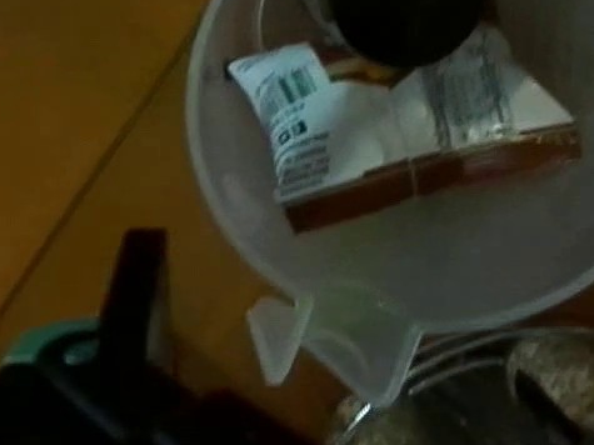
what is distance of the point at (460, 281) to the camera
Use a full sentence. Answer: The distance from the camera to the point at (460, 281) is 26.7 centimeters.
How far is the point at (469, 345) from me, looking through this camera? Use a full sentence. Answer: The point at (469, 345) sits 37.9 centimeters from the camera.
Please report the distance between the lens and the point at (16, 159). Use a full sentence. Answer: The range from the camera to the point at (16, 159) is 33.8 centimeters.
Relative to the point at (524, 20), how far back does the point at (181, 314) sit? Use a full sentence. Answer: The depth of the point at (181, 314) minus the depth of the point at (524, 20) comes out to 6.6 centimeters.
How far away does the point at (327, 141) sit from the point where this was shot? Use a full sentence. Answer: The camera is separated from the point at (327, 141) by 28.7 centimeters.
Camera-to-point at (550, 378) range? Use a full sentence. Answer: Relative to the camera, the point at (550, 378) sits at a depth of 35.2 centimeters.
